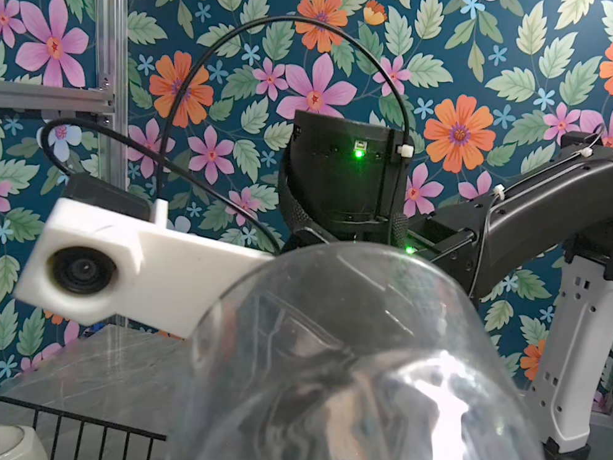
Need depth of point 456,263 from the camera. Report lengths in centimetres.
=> about 26.2 cm
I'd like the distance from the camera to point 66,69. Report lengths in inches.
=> about 28.7 in
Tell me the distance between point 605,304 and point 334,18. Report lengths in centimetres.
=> about 57.3 cm
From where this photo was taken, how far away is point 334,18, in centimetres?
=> about 70.3 cm
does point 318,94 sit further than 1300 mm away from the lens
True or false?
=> false
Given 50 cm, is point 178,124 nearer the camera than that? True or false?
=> false
